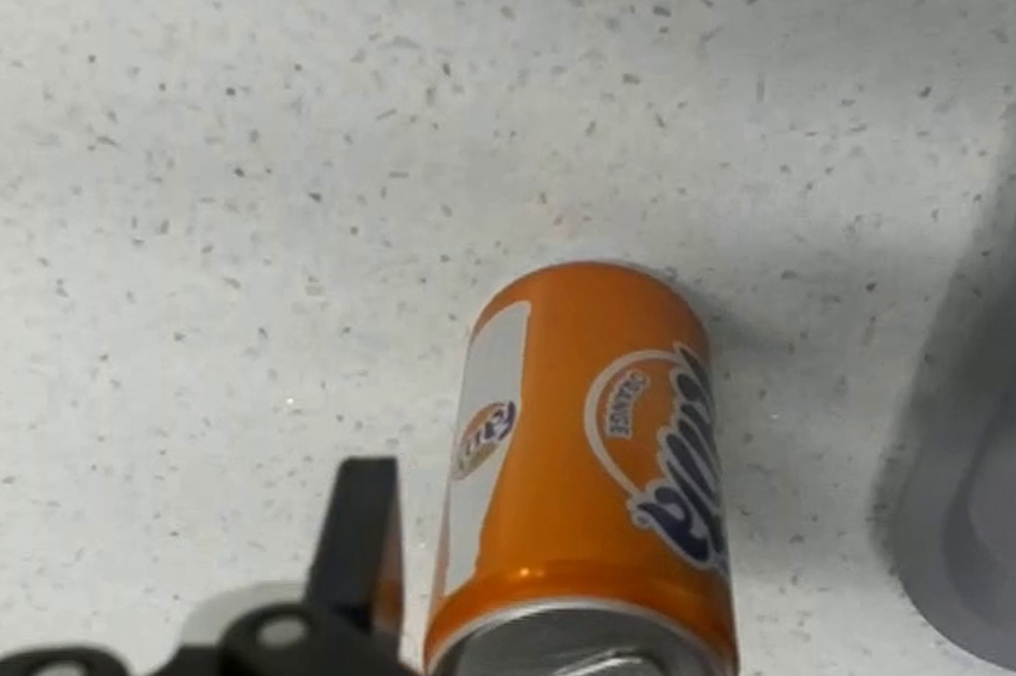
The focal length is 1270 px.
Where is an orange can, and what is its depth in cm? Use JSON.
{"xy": [582, 586], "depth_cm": 21.0}
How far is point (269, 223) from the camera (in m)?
0.290
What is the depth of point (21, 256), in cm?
30.1
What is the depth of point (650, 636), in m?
0.212
